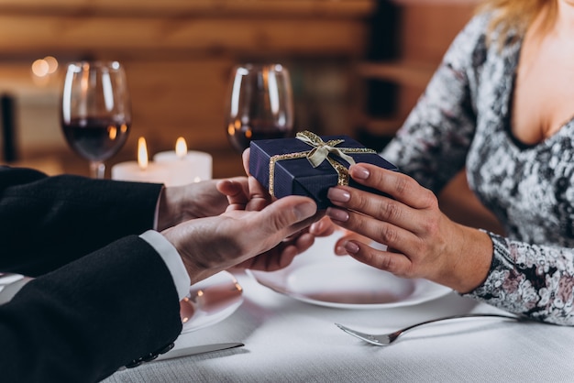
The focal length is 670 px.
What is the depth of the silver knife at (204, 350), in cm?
71.5
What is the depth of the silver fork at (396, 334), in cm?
75.0
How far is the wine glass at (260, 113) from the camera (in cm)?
110.5
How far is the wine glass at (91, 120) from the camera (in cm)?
111.5
